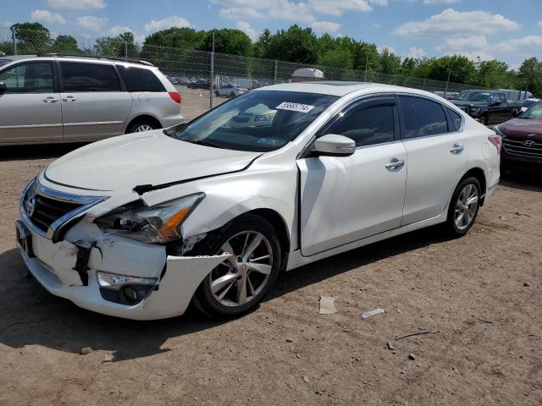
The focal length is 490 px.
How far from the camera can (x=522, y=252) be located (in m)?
5.33

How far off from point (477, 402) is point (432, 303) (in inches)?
48.9

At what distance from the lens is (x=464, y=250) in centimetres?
522

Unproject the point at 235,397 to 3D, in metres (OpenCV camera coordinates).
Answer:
(-0.19, 1.05, 2.66)

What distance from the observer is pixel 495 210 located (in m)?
7.10

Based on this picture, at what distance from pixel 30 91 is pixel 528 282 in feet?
24.8

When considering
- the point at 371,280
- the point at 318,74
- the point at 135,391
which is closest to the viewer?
the point at 135,391

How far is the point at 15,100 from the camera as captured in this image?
7.83 metres

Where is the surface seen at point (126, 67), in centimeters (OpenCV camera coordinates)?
(-263, -248, 901)

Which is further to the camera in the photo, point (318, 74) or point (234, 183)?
point (318, 74)

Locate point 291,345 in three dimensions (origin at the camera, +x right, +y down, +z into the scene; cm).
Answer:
(13, 92, 320)

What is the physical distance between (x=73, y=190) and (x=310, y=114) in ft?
6.28

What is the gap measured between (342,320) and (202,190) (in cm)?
140

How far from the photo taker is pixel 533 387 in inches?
115

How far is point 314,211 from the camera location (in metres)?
3.76

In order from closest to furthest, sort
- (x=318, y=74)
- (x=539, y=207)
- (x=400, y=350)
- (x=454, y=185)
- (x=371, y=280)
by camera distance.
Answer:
(x=400, y=350)
(x=371, y=280)
(x=454, y=185)
(x=539, y=207)
(x=318, y=74)

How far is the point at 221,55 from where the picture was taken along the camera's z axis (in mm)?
15461

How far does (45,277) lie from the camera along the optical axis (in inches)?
126

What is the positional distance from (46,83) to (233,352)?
678cm

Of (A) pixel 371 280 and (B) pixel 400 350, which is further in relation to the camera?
(A) pixel 371 280

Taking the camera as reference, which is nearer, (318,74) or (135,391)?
(135,391)

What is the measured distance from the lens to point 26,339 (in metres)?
3.04

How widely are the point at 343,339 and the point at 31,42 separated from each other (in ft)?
41.2
